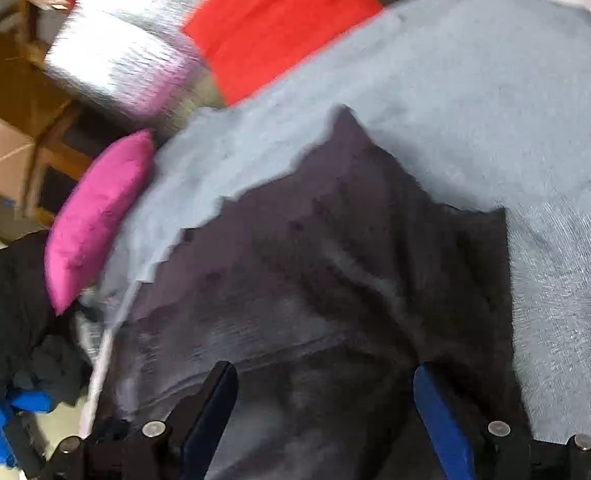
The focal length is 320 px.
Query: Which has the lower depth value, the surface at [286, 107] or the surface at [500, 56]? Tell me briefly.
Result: The nearer one is the surface at [500, 56].
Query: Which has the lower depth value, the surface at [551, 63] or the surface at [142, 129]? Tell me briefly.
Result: The nearer one is the surface at [551, 63].
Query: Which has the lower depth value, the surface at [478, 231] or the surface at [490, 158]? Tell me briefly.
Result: The nearer one is the surface at [478, 231].
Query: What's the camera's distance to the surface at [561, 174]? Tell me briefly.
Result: Looks like 5.0 inches.
